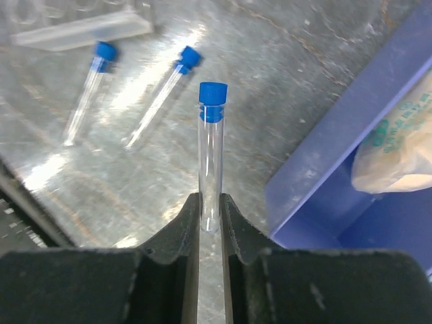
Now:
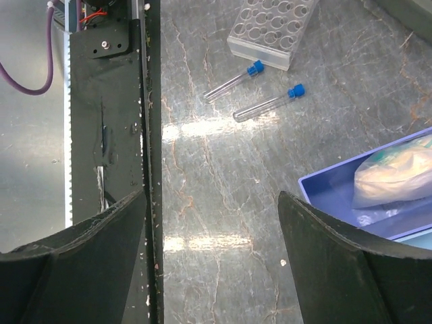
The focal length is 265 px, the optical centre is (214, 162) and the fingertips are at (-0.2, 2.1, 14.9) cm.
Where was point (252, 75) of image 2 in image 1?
[106, 69]
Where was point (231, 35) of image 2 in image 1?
[16, 32]
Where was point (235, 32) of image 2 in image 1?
[22, 19]
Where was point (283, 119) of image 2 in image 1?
[194, 109]
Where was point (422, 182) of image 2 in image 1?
out of view
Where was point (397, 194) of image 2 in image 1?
out of view
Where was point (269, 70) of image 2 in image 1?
[126, 45]
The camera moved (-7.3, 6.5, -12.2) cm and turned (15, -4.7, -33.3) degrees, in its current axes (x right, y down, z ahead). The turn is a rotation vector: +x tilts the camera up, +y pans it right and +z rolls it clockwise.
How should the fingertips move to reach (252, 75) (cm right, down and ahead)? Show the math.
In image 1: (106, 69)
Lens distortion: small
Corrected for the turn = (106, 69) rotated by (-15, 4.7, 33.3) degrees = (180, 106)
Parallax in x = 180 - 252 = -72 px
Pixels from centre = 180 - 214 = -34 px
Depth = (focal length * move right - pixels from centre * move ahead) / parallax = (265 * (-7.3) - (-34) * (-12.2)) / (-72) = (-1934.5 - 414.8) / (-72) = -2349.3 / (-72) = 32.6 cm
Right of the camera = (x - centre x) * depth / focal length = (252 - 214) * 32.6 / 265 = 4.7 cm
Down from the camera = (y - centre y) * depth / focal length = (75 - 162) * 32.6 / 265 = -10.7 cm
Offset = (right, down, depth) - fingertips = (4.7, -10.7, 32.6) - (-0.2, 2.1, 14.9) = (4.9, -12.8, 17.7) cm
Between the fingers? no
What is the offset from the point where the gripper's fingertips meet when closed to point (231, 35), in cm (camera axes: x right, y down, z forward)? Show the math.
In image 1: (16, 32)
Lens distortion: small
Corrected for the turn = (16, 32) rotated by (-15, 4.7, 33.3) degrees = (136, 45)
Parallax in x = 136 - 231 = -95 px
Pixels from centre = 136 - 214 = -78 px
Depth = (focal length * move right - pixels from centre * move ahead) / parallax = (265 * (-7.3) - (-78) * (-12.2)) / (-95) = (-1934.5 - 951.6) / (-95) = -2886.1 / (-95) = 30.4 cm
Right of the camera ~ 1.9 cm
Down from the camera ~ -14.7 cm
Offset = (right, down, depth) - fingertips = (1.9, -14.7, 30.4) - (-0.2, 2.1, 14.9) = (2.1, -16.8, 15.5) cm
Between the fingers? no
